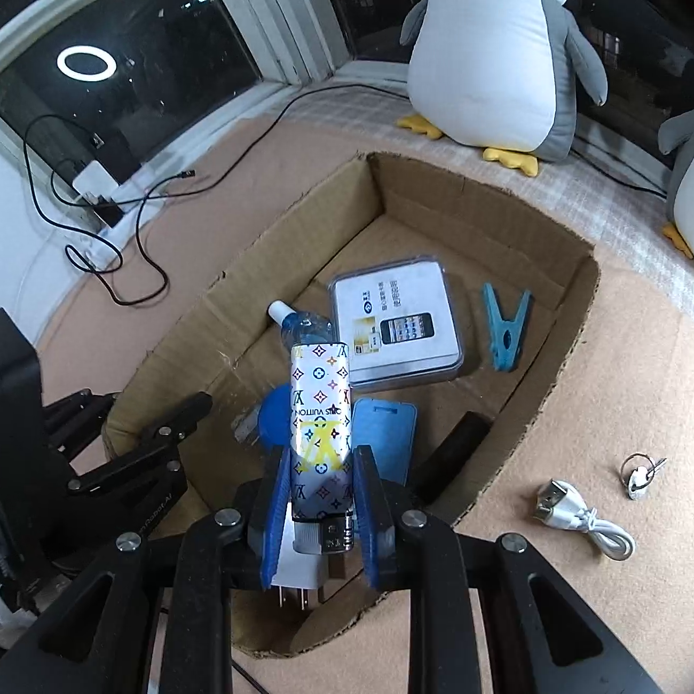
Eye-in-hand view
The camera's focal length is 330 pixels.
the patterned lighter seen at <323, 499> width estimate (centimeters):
2.1
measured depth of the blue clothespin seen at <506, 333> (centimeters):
16.7
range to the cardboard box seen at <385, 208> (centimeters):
23.0
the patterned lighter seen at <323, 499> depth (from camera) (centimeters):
11.1
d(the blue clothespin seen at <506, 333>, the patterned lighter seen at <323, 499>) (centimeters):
13.7
